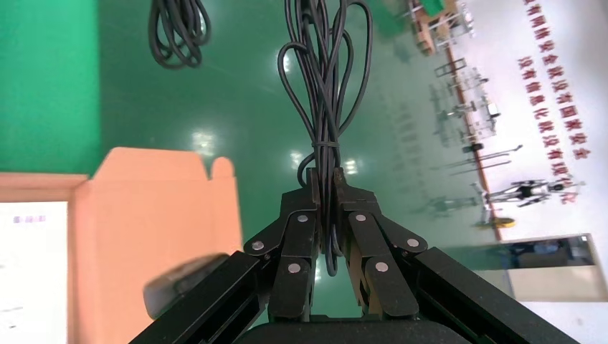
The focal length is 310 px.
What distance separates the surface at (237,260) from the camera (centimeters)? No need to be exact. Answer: 9 centimeters
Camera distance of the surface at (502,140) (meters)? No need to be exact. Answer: 4.59 meters
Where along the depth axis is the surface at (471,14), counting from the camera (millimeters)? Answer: 4725 millimeters
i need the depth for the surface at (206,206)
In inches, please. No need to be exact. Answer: 19 inches
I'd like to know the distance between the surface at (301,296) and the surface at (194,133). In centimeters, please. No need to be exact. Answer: 58 centimeters
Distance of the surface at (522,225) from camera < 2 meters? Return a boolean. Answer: false
